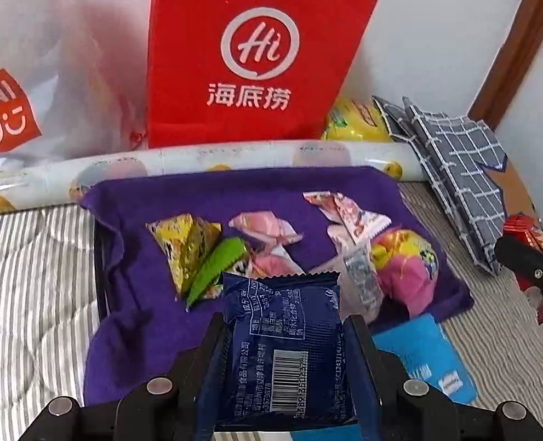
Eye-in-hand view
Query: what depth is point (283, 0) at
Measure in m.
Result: Looks like 0.287 m.
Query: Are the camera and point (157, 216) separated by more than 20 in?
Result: no
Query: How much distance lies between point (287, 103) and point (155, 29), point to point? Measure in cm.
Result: About 17.8 cm.
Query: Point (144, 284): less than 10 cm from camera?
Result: no
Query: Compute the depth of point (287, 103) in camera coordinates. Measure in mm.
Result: 386 mm, roughly.
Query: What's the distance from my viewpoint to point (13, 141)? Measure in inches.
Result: Close to 10.1 in.
